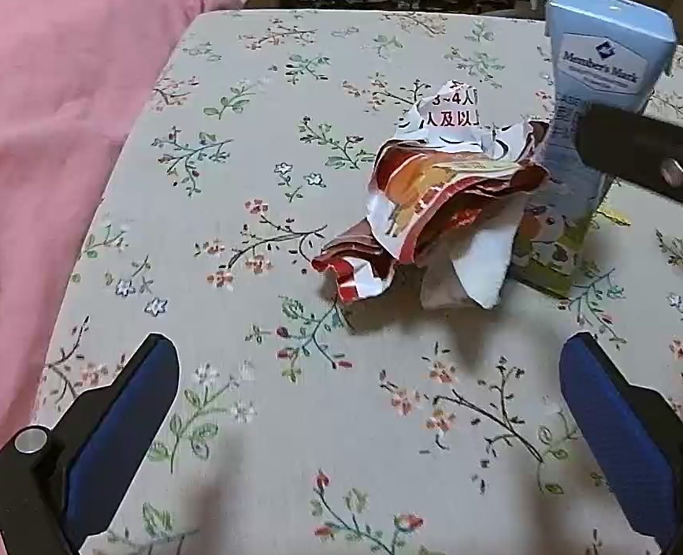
> Which one is more distant from the lens: point <249, 51> or point <103, 302>?
Point <249, 51>
> So how far away from us is point <454, 62> in this picture? Use centimeters. A rough figure will do.
32 centimeters
> Estimate the distance that separates point <454, 62> and point <239, 351>. Use centimeters. A rough figure will do.
26 centimeters
> Point <239, 351> is how far from the camera? Use centimeters. A rough figure will do.
19 centimeters
